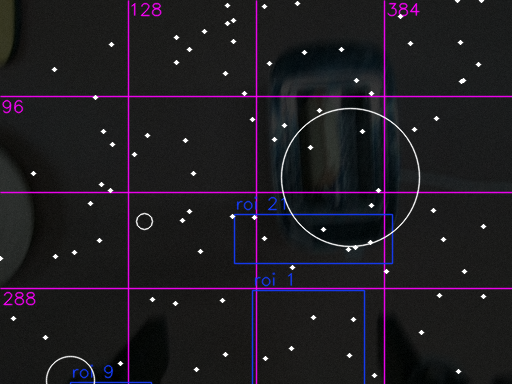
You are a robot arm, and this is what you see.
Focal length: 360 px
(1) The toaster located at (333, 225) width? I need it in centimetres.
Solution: around 15.2 cm
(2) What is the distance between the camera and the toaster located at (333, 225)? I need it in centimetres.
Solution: around 43.1 cm
